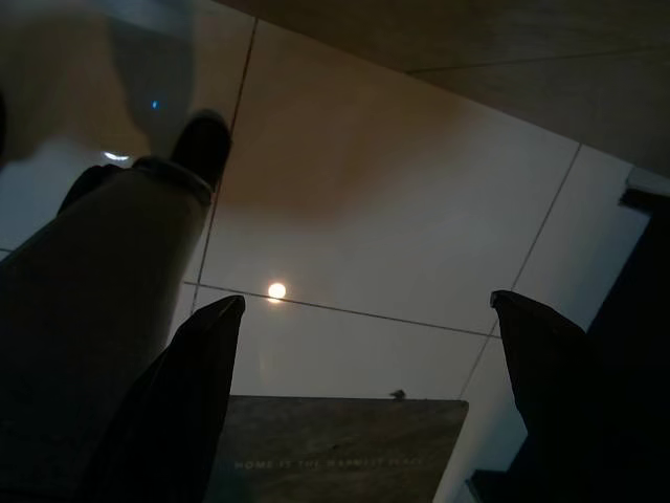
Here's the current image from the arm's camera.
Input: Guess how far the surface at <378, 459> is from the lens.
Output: 857 mm
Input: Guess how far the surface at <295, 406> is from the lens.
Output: 774 mm
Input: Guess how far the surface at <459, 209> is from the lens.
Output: 696 mm
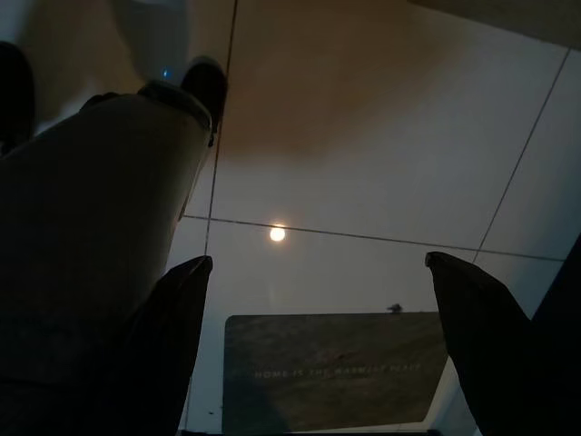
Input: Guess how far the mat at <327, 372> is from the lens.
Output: 818 mm
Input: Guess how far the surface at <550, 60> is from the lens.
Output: 605 mm
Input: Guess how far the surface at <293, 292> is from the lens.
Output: 726 mm
